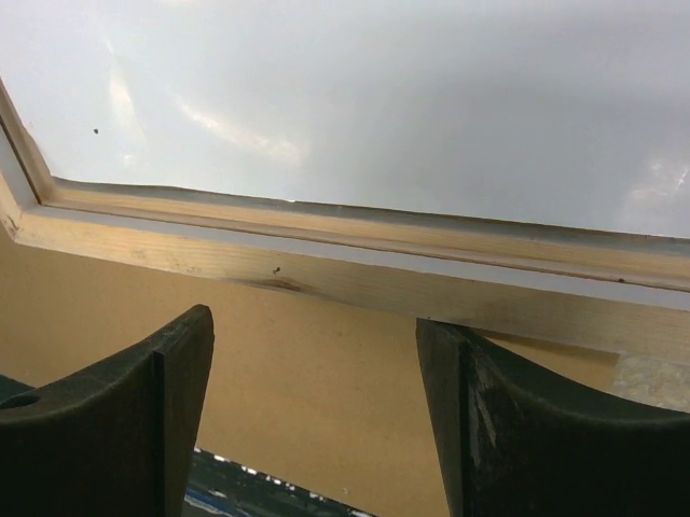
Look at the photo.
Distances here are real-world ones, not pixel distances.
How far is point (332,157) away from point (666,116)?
About 7.5 cm.
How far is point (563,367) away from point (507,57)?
About 9.3 cm.
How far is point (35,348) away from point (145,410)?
About 25.0 cm.
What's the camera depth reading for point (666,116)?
About 9.8 cm.
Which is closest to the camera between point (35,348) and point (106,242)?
Point (106,242).
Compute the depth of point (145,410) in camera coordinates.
About 8.9 cm.
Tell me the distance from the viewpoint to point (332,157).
About 12.7 cm.
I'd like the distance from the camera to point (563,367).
About 14.4 cm.
